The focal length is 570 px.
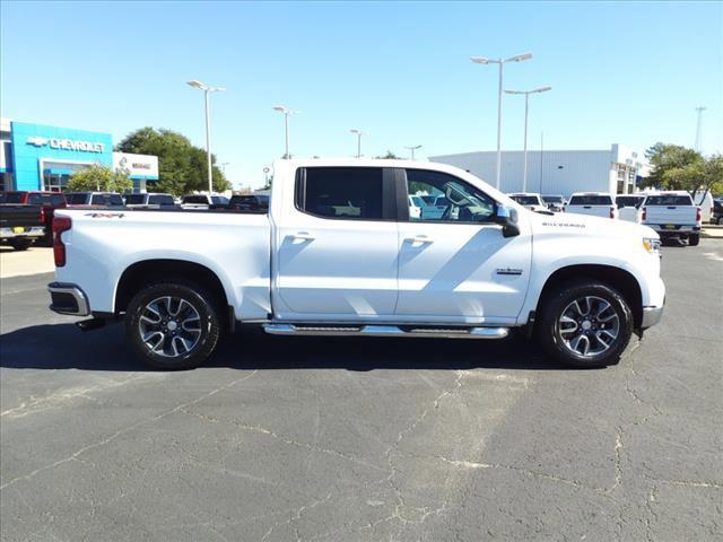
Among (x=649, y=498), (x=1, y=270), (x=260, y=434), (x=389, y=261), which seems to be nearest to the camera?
(x=649, y=498)

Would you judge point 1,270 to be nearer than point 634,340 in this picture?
No

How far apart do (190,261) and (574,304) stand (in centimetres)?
360

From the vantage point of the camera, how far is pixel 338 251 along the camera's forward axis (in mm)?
5242

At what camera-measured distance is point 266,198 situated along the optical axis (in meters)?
7.29

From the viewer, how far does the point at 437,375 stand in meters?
5.25

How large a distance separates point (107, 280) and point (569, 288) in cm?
430

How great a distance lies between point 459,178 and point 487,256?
79 cm

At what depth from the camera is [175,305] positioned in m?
5.45

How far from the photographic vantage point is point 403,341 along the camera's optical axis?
6457mm

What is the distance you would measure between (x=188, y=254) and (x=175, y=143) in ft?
264

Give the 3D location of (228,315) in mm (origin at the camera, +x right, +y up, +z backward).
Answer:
(-1280, -430, -5523)

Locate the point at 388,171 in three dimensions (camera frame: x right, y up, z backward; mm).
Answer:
(251, 947, -5426)

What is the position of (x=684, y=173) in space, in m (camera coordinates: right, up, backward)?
(18.28, 5.54, -32.47)

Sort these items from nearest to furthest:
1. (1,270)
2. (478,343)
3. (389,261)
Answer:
(389,261) → (478,343) → (1,270)

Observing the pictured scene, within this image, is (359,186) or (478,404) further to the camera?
(359,186)

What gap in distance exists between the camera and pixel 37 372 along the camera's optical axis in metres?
5.51

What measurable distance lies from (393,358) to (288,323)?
114cm

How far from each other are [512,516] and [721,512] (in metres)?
1.11

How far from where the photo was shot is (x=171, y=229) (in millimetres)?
5297

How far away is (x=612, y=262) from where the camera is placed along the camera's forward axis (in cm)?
525

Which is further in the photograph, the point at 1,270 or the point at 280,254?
the point at 1,270

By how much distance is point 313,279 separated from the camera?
17.4ft
